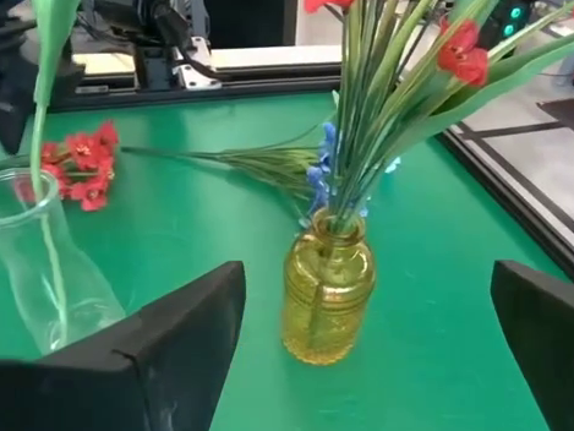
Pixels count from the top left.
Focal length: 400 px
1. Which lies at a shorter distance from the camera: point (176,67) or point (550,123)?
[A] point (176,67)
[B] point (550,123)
[A]
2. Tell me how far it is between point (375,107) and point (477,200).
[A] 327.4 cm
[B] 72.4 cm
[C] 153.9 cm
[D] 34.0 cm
[D]
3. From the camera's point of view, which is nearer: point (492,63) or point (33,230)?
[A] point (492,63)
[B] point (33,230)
[A]
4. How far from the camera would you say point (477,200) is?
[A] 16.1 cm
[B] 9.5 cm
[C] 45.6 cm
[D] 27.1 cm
[C]
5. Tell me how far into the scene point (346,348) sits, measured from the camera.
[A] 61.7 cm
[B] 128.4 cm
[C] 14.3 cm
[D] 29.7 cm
[D]
